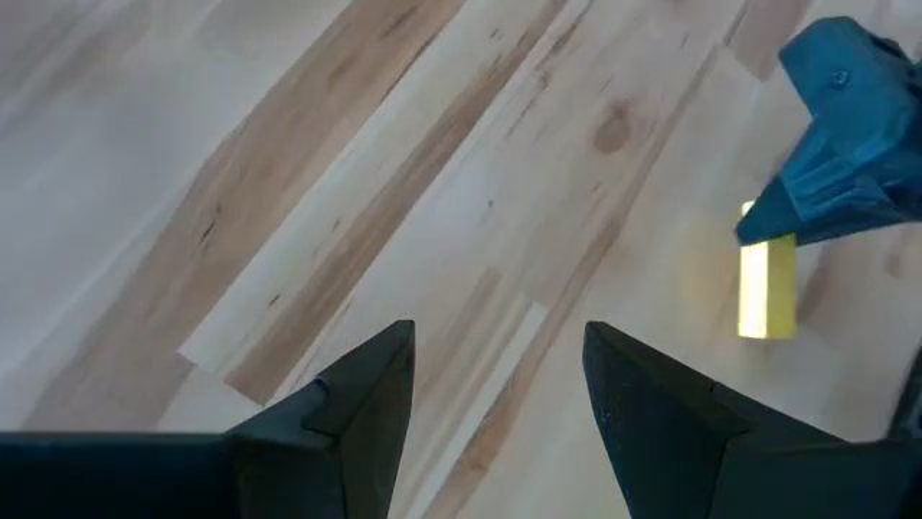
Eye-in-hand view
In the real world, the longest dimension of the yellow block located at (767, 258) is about 5.1 cm.
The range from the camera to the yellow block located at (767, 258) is 23.7 cm.
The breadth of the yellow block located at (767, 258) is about 3.0 cm.
